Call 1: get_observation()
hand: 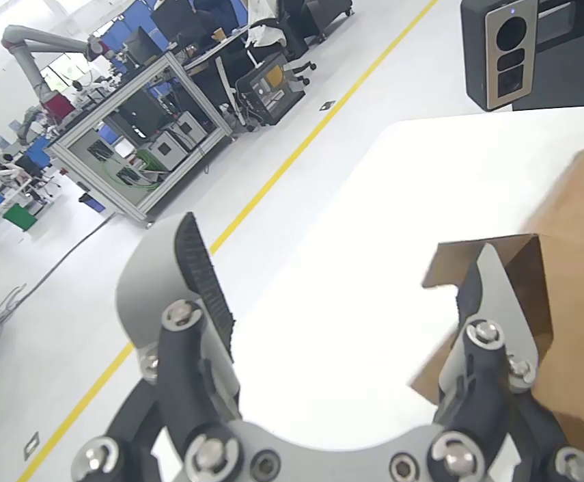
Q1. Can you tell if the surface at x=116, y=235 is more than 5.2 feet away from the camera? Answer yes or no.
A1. yes

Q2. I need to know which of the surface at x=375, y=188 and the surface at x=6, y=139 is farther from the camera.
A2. the surface at x=6, y=139

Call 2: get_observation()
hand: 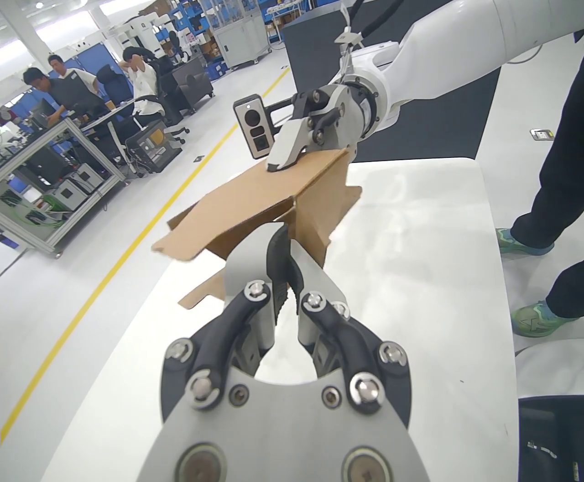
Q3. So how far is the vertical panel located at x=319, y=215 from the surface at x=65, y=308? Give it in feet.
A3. around 7.6 feet

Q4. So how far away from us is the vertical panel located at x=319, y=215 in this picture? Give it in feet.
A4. around 0.5 feet

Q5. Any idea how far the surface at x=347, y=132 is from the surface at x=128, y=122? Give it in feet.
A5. around 10.5 feet

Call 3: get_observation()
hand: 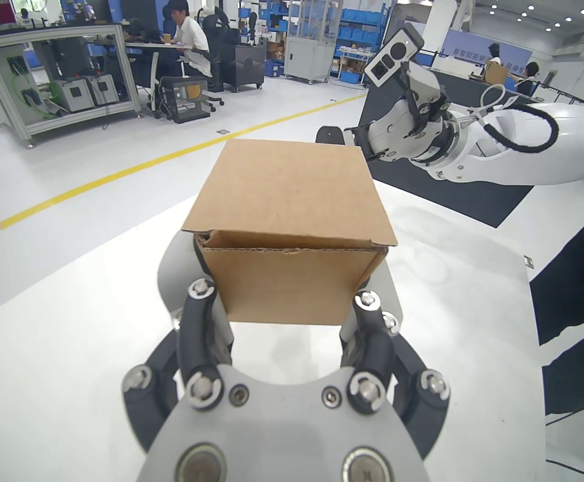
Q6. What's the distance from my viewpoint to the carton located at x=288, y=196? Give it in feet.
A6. around 0.3 feet

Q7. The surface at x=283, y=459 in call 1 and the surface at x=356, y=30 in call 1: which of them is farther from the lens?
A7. the surface at x=356, y=30 in call 1

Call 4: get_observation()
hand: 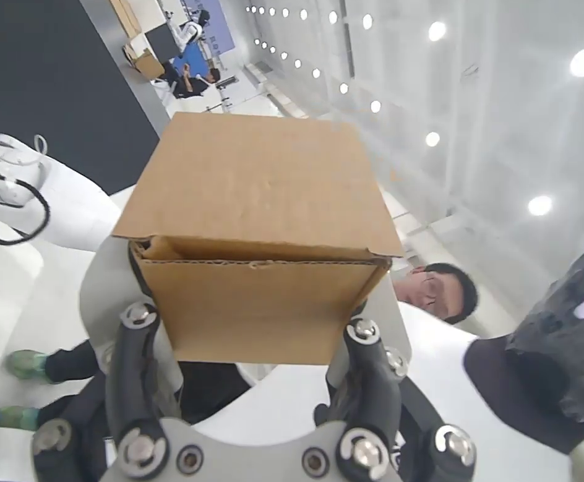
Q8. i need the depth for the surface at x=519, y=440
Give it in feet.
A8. around 0.9 feet

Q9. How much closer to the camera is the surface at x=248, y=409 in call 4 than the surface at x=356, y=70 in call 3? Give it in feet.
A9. 18.3 feet

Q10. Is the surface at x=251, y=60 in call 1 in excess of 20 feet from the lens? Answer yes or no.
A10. no

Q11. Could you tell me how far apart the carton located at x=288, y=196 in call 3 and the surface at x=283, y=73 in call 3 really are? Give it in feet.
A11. around 23.3 feet

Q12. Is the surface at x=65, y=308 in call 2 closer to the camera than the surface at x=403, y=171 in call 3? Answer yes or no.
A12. no

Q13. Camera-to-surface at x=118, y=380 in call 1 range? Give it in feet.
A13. around 5.8 feet

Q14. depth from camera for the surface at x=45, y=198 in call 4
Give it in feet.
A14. around 1.2 feet

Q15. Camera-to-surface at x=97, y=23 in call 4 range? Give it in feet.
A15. around 2.7 feet

